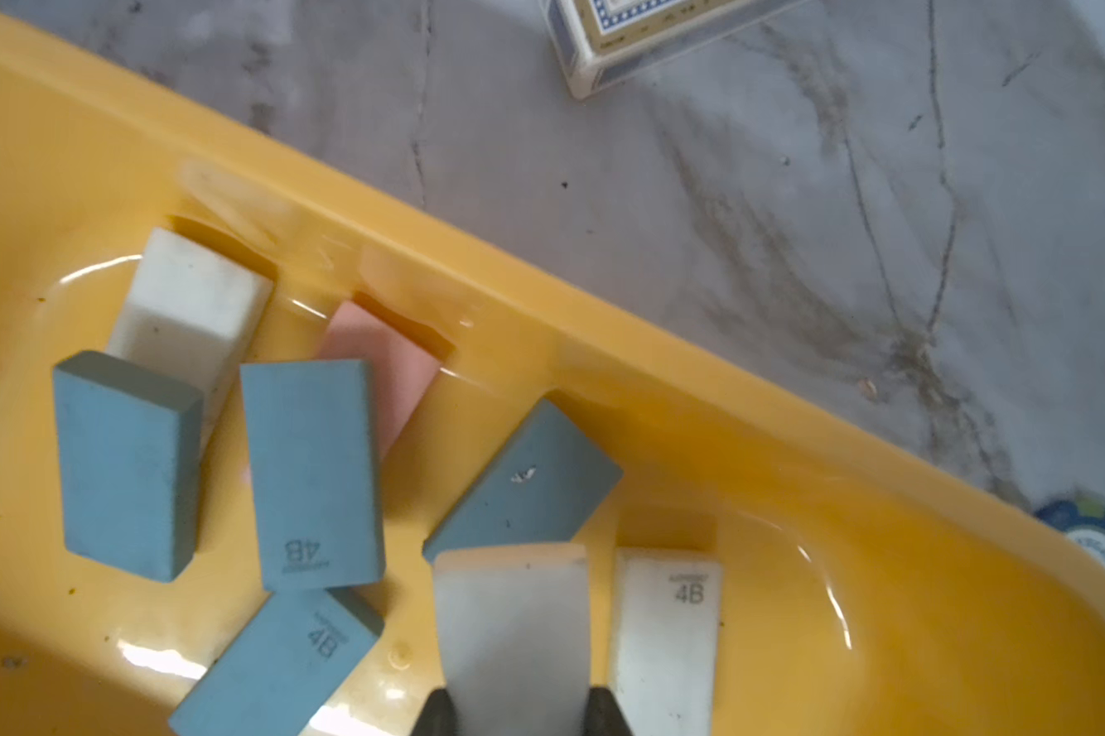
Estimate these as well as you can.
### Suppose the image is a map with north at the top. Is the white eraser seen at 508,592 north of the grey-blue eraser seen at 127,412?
no

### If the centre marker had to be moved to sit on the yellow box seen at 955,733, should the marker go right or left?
right

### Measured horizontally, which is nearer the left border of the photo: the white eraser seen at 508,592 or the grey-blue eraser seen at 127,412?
the grey-blue eraser

